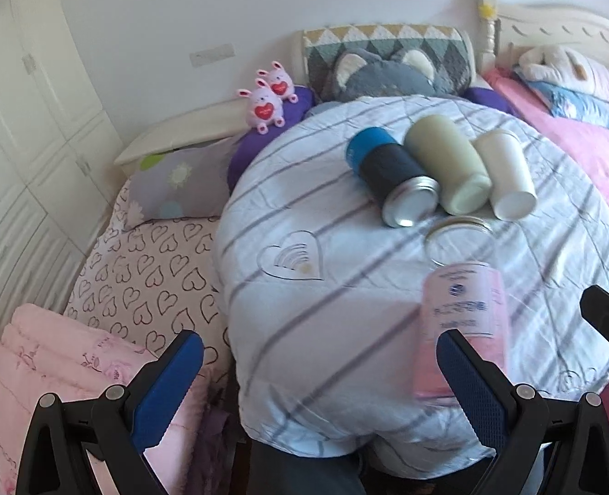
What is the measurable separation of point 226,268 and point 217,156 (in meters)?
0.833

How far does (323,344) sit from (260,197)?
0.208 meters

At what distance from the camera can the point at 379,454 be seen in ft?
1.013

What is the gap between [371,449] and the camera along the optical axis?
1.115 ft

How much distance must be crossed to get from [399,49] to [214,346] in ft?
3.956

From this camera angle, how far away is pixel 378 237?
0.278 m

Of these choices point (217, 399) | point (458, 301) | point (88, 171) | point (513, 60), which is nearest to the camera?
point (458, 301)

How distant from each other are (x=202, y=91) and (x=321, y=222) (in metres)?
1.481

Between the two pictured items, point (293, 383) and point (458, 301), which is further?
point (293, 383)

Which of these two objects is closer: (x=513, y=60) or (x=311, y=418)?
(x=311, y=418)

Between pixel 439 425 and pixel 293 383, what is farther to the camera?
pixel 293 383

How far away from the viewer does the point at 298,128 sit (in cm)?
46.1

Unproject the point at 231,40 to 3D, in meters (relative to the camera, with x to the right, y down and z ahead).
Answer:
(-0.380, -1.034, 1.098)

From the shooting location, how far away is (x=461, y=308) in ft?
0.497

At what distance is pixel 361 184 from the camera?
0.334 meters

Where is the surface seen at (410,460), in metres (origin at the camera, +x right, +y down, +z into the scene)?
(0.114, 0.236, 0.230)

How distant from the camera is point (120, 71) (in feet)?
4.022

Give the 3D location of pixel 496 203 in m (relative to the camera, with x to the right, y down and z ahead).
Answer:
(0.200, -0.047, 0.244)

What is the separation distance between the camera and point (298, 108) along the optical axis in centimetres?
89.9

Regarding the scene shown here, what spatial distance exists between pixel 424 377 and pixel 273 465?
0.288 m

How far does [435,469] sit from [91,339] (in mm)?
795

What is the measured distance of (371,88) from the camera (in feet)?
2.831

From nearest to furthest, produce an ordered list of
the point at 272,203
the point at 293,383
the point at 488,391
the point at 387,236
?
the point at 488,391 → the point at 293,383 → the point at 387,236 → the point at 272,203
